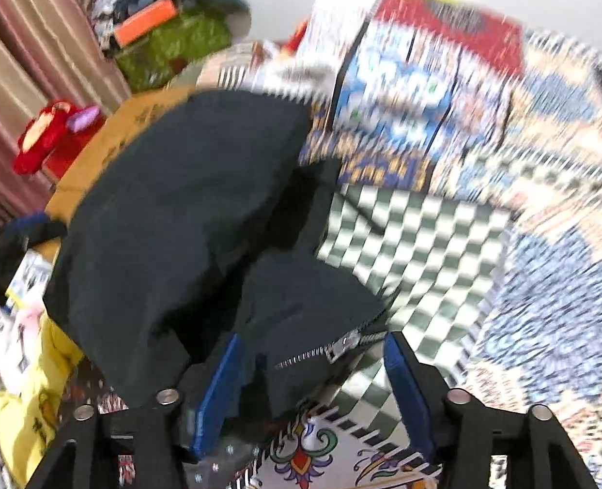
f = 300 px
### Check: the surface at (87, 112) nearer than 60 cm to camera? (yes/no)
no

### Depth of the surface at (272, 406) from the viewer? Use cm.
around 15.0 cm

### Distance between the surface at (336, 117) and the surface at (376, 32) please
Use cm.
around 12.6 cm

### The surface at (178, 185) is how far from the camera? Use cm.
around 18.9 cm

